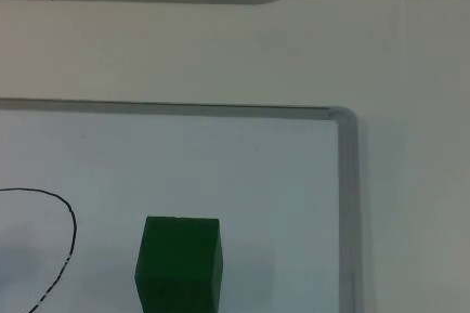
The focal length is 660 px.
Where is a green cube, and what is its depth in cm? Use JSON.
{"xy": [179, 269], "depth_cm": 39.8}
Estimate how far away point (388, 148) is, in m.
0.541
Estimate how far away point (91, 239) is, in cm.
48.3
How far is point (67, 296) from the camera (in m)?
0.451
